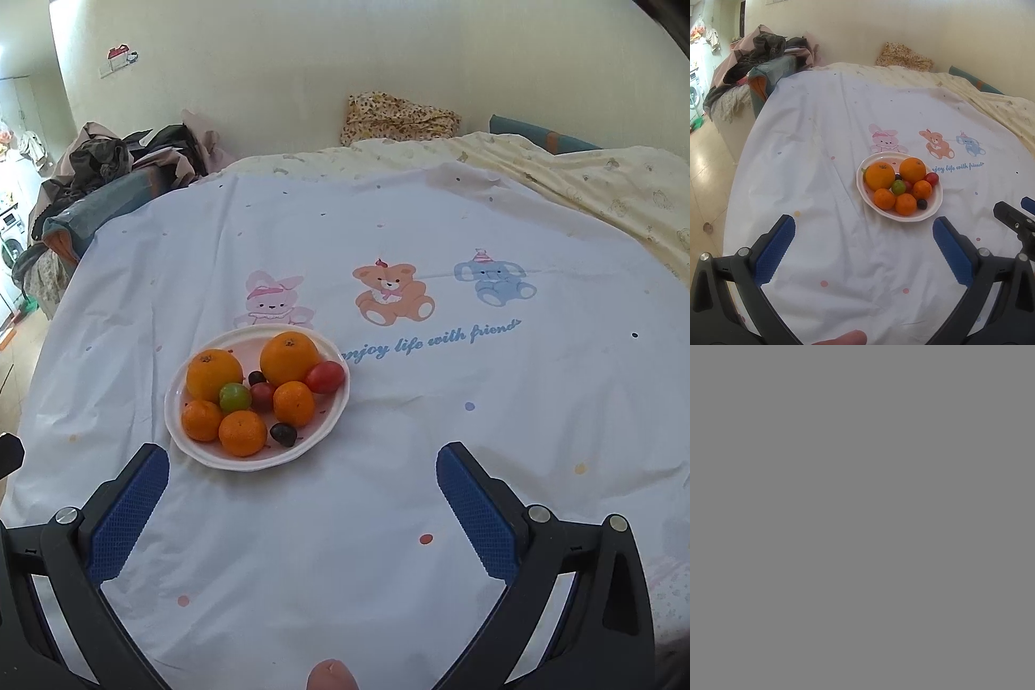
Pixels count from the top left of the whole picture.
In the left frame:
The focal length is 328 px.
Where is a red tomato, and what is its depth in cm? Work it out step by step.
Pixel: (325, 377)
Opposite edges: (313, 391), (340, 364)
Size in the image = √((340 − 313)² + (391 − 364)²) = 38 px
Physical size ≈ 3.7 cm
Distance from the camera = focal length × physical size / size in the image = 328 × 3.7 / 38 = 31.9 cm
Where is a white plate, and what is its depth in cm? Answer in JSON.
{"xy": [189, 446], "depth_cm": 29.0}
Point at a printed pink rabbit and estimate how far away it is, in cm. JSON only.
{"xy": [271, 301], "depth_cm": 46.1}
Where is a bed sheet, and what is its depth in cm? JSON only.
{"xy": [421, 424], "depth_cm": 28.5}
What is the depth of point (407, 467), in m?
0.26
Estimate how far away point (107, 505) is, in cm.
7.1
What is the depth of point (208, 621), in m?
0.18
